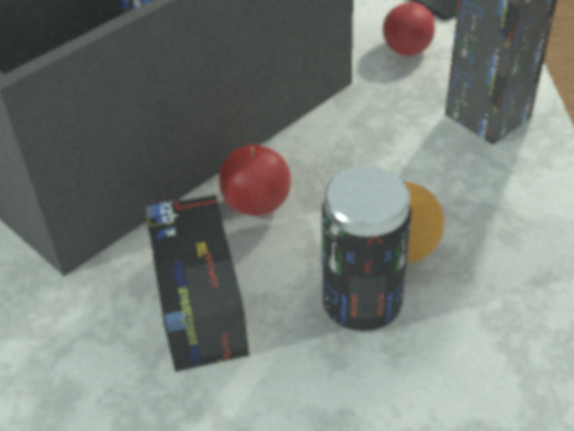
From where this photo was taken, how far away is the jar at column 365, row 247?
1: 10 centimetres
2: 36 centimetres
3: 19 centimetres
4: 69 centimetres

4

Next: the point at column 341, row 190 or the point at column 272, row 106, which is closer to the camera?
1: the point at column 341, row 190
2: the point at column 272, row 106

1

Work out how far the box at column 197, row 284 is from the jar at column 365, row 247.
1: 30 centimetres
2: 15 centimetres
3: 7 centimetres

2

